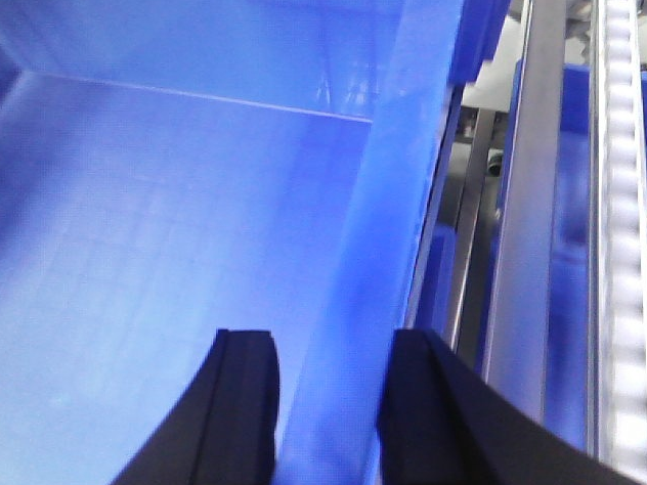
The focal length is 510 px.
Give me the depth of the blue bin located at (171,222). Estimated at 12.2 in.
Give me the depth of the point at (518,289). Estimated at 13.5 in.
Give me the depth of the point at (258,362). Estimated at 3.8 in.
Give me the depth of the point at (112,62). Estimated at 13.3 in.
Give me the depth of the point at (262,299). Estimated at 11.2 in.
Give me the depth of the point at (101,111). Estimated at 13.8 in.
